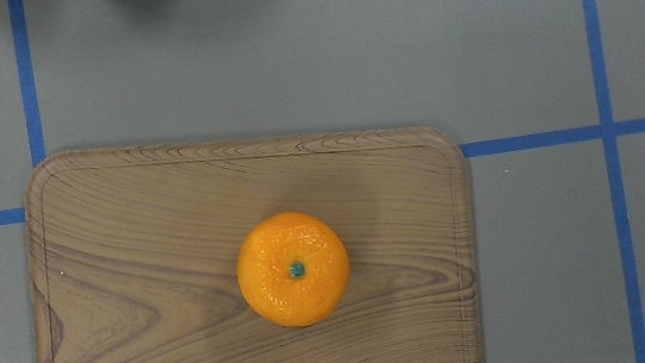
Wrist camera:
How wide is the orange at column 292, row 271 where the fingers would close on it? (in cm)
6.6 cm
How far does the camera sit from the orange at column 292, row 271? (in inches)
12.7 in
